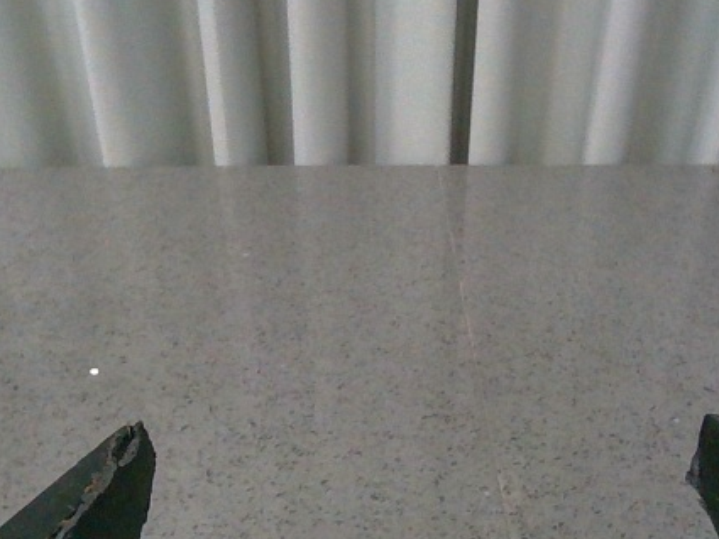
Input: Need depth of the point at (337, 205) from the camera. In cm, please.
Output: 59.6
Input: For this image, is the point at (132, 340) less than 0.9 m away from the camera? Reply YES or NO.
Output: YES
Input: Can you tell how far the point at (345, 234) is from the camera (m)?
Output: 0.542
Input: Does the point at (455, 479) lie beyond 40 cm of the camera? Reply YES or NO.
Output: NO
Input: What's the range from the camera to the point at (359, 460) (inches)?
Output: 12.6
